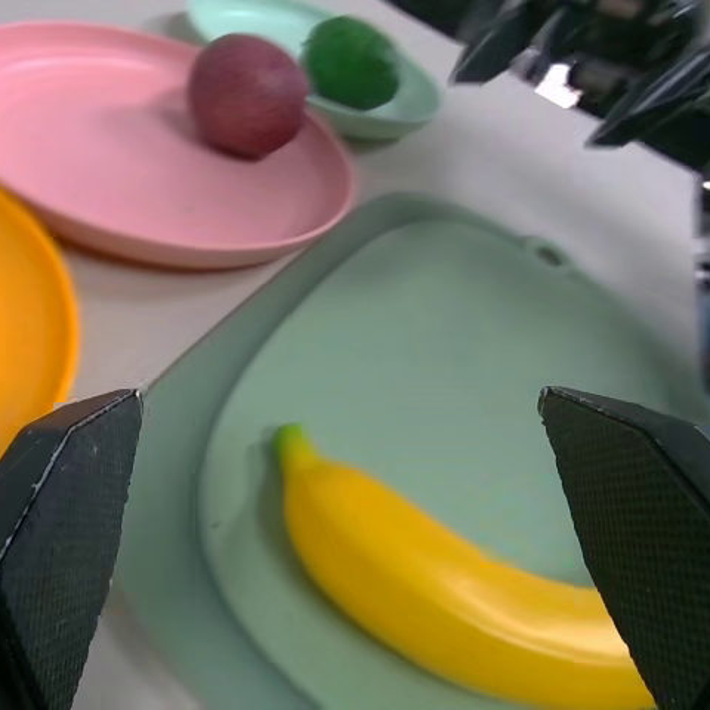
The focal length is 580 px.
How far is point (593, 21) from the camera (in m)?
0.274
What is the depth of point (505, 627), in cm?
14.2
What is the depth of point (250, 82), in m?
0.290
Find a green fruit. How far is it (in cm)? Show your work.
Pixel: (351, 59)
Opposite edges: (305, 46), (398, 77)
Span in the image = sqrt((398 - 305)**2 + (77 - 46)**2) = 98 px
Physical span ~ 6.7 cm
Depth = focal length * physical span / span in the image = 580 * 6.7 / 98 = 39.7 cm
